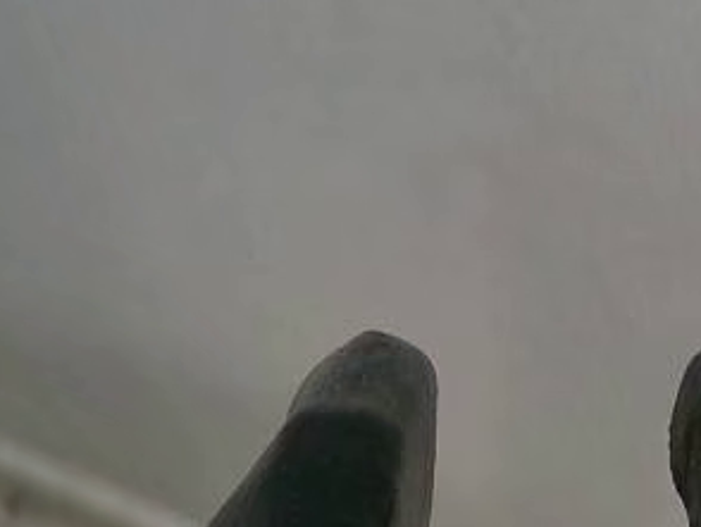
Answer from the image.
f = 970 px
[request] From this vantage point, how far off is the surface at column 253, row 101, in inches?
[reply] 13 inches
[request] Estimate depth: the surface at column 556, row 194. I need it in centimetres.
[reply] 29 centimetres
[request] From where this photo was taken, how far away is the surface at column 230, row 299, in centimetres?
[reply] 44 centimetres
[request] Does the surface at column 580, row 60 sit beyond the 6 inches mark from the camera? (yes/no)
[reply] Yes
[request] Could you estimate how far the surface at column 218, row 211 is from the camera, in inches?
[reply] 16 inches
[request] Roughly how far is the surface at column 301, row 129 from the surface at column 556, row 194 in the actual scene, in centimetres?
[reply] 9 centimetres
